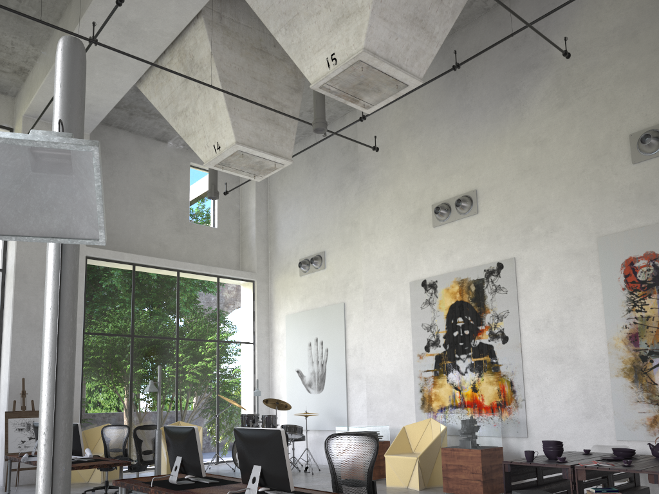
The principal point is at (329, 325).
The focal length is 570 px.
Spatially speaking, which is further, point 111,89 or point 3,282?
point 3,282

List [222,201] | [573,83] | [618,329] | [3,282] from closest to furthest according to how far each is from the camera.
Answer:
[618,329] → [573,83] → [3,282] → [222,201]

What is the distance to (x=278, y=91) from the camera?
10.2 metres

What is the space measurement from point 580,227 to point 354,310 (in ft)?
18.6

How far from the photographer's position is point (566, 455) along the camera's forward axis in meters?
6.57

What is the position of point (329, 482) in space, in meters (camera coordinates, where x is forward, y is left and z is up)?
(10.64, 0.01, -2.95)

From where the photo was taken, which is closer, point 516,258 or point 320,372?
point 516,258

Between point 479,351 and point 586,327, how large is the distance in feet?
6.31

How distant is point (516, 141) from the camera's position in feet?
32.1

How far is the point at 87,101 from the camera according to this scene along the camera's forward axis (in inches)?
463

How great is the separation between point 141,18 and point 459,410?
8603 mm

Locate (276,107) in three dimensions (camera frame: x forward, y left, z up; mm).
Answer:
(10119, 950, 3913)

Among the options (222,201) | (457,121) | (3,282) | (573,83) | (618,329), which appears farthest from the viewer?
(222,201)

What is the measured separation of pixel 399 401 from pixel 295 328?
446cm

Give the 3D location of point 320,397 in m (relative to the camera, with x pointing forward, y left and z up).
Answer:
(13.89, 0.21, -1.76)

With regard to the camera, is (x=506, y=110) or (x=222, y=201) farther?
(x=222, y=201)

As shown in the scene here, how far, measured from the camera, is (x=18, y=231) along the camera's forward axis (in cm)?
1291

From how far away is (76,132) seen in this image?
104cm

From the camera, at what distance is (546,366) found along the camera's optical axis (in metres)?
9.07

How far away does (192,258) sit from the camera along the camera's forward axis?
15.4 m

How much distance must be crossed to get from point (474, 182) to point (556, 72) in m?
2.16

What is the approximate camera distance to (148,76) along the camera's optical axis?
430 inches

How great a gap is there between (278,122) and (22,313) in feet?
21.8
